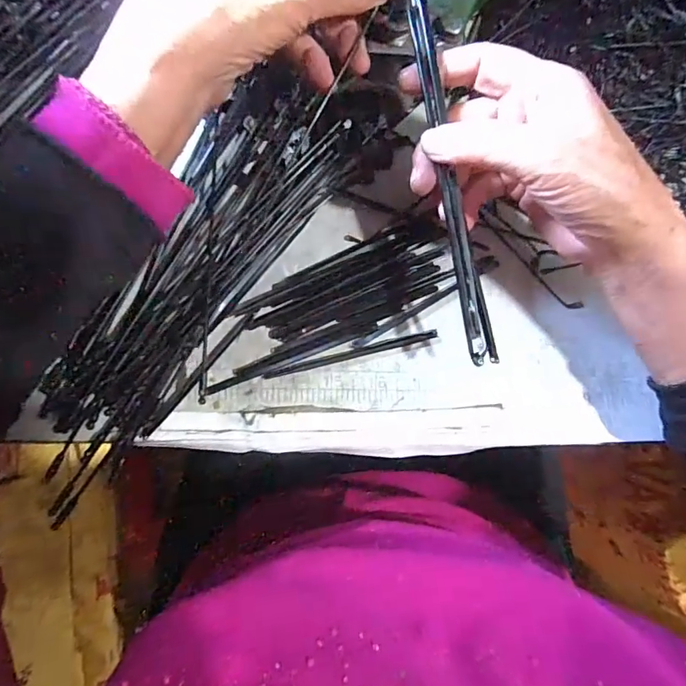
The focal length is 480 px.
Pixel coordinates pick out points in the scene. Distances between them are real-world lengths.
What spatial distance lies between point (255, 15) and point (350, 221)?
12.2 cm

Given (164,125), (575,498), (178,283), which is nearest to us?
(164,125)

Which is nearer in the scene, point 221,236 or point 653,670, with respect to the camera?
point 653,670

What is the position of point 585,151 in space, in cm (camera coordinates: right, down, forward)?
(10.1, -8.0, 19.7)

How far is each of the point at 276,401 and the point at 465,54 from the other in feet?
0.650

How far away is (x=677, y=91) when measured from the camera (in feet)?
0.969

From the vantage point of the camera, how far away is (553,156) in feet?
0.644

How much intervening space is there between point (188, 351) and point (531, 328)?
0.651 ft

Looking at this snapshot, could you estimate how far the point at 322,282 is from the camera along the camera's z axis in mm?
277

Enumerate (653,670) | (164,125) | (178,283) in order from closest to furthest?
(164,125)
(653,670)
(178,283)

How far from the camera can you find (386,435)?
0.898 ft

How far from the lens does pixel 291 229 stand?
27.7 centimetres

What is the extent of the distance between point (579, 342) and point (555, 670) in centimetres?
17.0

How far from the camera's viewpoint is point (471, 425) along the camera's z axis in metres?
0.276

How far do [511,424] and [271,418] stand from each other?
0.137 metres

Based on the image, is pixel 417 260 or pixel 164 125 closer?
pixel 164 125

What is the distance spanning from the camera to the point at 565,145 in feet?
0.652

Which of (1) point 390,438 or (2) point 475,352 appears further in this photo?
(1) point 390,438

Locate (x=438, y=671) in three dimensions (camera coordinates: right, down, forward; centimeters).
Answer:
(4.1, 14.2, 21.2)

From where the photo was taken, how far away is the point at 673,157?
29.5 cm

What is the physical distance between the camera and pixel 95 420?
25.7 centimetres

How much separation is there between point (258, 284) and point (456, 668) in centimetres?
20.8

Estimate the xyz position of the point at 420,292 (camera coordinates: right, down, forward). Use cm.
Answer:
(4.5, -3.0, 28.1)
